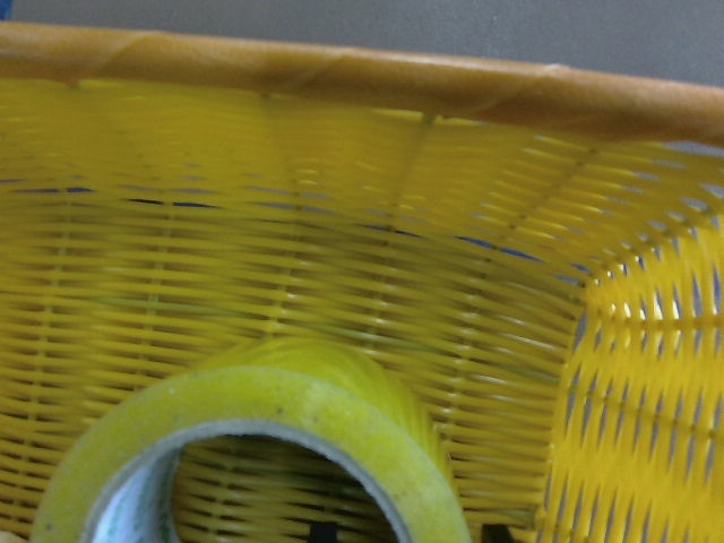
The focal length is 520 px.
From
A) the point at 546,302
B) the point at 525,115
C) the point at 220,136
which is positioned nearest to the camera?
the point at 525,115

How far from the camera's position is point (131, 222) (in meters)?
0.17

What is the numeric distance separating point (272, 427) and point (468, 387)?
0.233 ft

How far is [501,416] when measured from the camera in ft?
0.54

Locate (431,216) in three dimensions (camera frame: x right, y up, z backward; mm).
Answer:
(21, 16, -160)

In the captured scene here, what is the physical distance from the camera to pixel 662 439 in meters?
0.13

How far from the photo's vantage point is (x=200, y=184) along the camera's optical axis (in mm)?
164

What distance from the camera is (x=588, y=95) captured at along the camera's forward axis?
109 millimetres

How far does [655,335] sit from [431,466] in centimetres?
7.2

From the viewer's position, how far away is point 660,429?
0.13 metres

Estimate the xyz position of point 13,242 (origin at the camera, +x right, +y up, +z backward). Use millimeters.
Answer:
(-119, 9, -177)

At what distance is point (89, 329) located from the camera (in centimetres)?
17.5

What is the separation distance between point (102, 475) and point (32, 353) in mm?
80

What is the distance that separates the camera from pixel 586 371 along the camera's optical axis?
15.8cm

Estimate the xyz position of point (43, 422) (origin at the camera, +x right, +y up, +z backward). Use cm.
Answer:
(-10.7, -5.1, -17.5)

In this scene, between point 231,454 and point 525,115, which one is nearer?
point 525,115

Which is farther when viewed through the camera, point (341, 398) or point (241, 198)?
point (241, 198)

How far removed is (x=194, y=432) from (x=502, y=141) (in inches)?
3.87

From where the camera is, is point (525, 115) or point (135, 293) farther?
point (135, 293)

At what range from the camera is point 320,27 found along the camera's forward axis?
0.599 feet

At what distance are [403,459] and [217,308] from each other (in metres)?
0.08

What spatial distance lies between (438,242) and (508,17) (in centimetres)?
8.2

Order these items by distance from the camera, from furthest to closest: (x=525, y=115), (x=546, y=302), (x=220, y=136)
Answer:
(x=546, y=302) > (x=220, y=136) > (x=525, y=115)
